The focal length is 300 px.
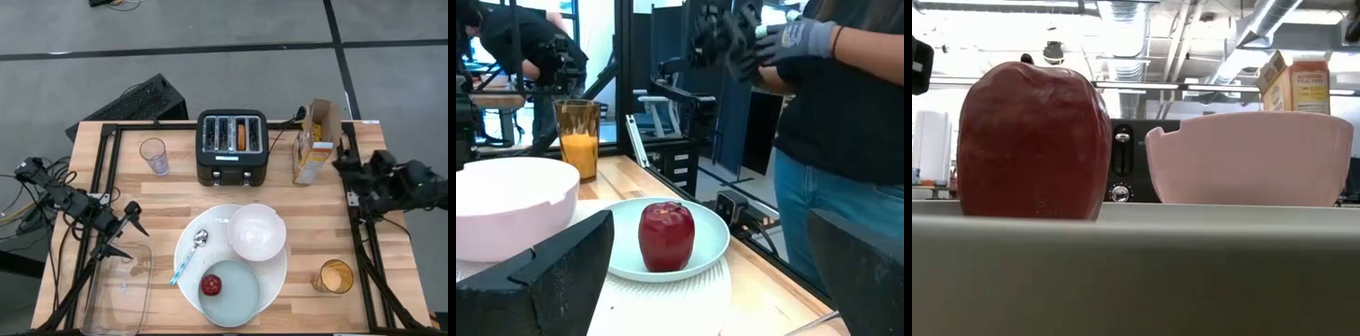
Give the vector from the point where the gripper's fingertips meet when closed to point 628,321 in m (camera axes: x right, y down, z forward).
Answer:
(-0.061, 0.131, 0.185)

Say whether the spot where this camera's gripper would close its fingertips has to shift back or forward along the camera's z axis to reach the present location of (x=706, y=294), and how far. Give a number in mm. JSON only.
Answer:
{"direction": "forward", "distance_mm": 227}

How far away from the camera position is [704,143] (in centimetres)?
96.8

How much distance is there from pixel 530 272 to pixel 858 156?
0.63 metres

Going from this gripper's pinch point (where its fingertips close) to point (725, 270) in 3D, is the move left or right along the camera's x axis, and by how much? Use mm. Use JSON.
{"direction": "right", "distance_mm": 46}

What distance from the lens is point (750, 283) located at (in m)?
0.36

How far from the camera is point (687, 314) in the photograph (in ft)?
1.01

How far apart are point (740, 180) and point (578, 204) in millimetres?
3002

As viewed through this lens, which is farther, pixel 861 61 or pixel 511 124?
pixel 511 124

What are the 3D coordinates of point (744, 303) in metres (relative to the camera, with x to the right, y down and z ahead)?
(0.072, 0.150, 0.330)

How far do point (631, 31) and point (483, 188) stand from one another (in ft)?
1.65

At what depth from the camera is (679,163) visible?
3.089 feet

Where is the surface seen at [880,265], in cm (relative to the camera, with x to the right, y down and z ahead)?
(4.8, 2.3, 7.1)

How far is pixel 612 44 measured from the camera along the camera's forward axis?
0.74 m

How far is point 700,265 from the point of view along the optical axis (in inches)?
14.79

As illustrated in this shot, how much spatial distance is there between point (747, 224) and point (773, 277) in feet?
0.32

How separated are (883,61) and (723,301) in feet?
1.46

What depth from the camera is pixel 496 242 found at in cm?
32.0

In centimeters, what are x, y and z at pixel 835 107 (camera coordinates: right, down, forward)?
(30.5, -11.8, 58.9)

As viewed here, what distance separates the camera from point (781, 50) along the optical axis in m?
0.55

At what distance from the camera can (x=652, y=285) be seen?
1.131 ft

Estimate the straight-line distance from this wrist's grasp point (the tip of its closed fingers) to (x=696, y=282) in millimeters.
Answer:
270

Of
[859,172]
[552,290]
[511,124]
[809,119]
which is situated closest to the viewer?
[552,290]

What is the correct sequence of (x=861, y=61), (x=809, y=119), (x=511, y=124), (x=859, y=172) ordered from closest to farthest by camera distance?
(x=861, y=61)
(x=859, y=172)
(x=809, y=119)
(x=511, y=124)

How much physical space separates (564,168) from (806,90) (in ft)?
1.70

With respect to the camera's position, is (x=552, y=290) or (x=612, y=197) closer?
(x=552, y=290)

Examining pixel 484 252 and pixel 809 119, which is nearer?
pixel 484 252
